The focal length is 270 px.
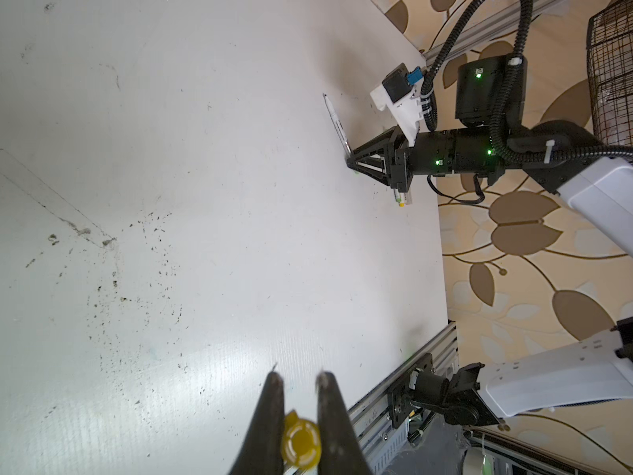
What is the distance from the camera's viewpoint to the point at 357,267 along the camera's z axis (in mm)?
456

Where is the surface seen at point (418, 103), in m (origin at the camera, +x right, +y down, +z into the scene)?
(0.134, -0.165, 0.359)

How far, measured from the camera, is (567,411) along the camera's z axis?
2.158 feet

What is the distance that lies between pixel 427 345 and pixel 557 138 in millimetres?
483

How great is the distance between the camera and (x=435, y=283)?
705mm

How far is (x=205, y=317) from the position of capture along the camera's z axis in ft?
0.85

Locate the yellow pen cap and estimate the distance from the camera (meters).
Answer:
(300, 441), 0.071 meters

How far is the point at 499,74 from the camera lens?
12.43 inches

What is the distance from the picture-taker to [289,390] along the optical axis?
33.2cm

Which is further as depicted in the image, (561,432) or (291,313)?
(561,432)

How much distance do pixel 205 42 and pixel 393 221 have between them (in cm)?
43.1

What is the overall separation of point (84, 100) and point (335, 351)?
393mm

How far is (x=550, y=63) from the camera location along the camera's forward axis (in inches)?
25.71

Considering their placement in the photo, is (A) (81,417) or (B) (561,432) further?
(B) (561,432)

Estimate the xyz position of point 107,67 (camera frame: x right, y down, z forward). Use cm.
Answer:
(-17.6, -13.3, 21.1)

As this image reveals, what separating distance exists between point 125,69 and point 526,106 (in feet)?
2.77

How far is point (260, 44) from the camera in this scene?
33.4 centimetres

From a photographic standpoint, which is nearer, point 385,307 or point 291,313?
point 291,313
